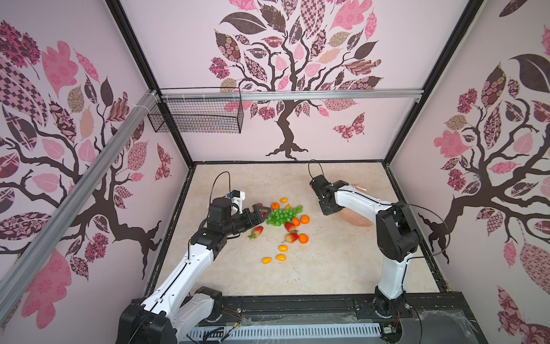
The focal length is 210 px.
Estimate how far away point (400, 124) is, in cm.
110.0
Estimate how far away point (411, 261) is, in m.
0.874
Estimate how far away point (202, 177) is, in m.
1.162
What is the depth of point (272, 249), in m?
0.906
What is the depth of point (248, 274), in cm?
84.5
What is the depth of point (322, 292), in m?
0.799
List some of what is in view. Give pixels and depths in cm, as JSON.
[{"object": "black base frame rail", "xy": [432, 315], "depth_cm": 74.5}, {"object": "black wire basket", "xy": [186, 109], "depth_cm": 95.6}]
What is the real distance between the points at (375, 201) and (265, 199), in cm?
60.3
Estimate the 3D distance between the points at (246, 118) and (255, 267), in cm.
71.0
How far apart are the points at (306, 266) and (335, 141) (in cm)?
69.4
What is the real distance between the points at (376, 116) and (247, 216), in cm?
84.7
